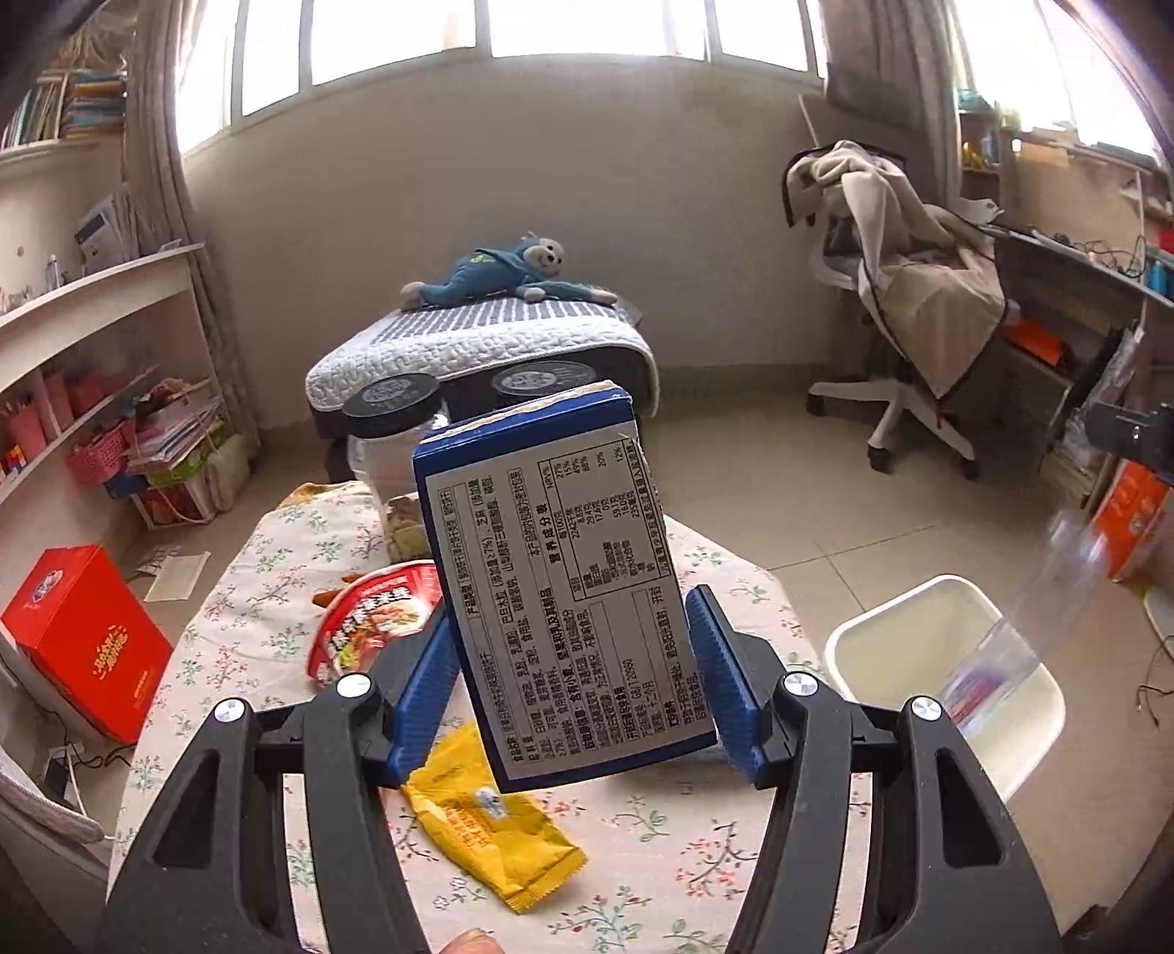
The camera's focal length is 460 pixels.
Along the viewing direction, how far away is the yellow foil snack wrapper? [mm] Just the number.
212

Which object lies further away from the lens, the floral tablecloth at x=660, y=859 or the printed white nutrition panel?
floral tablecloth

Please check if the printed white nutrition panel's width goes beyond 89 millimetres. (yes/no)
No.

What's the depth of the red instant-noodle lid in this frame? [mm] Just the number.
288

